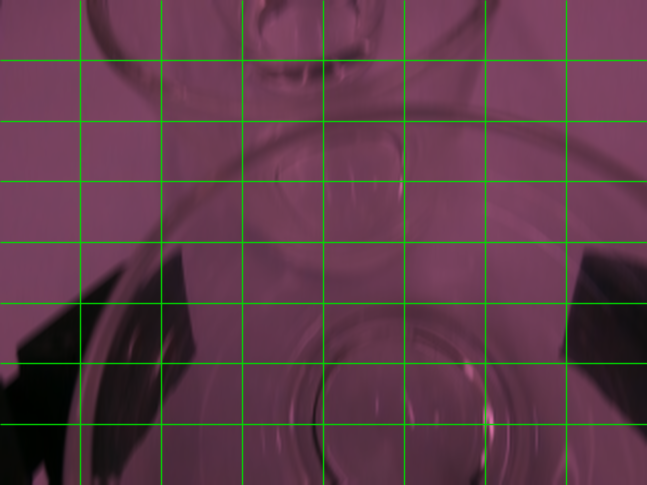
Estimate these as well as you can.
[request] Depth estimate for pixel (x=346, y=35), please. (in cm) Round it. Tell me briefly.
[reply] Somewhere near 18cm.
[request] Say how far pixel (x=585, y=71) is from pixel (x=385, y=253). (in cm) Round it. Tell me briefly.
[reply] About 10cm apart.
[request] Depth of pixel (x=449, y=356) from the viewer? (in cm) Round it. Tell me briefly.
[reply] Close to 13cm.
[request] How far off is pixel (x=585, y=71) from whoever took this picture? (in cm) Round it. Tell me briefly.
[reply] Approximately 16cm.
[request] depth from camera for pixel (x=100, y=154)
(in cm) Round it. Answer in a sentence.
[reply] That's 18cm.
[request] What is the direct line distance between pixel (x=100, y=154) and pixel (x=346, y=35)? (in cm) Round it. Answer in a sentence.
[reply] I'd say 11cm.
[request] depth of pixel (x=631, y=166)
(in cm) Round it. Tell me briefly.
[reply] Depth: 14cm.
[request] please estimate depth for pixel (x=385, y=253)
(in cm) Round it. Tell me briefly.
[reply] Somewhere near 14cm.
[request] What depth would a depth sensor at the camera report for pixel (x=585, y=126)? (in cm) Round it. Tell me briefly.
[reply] Around 15cm.
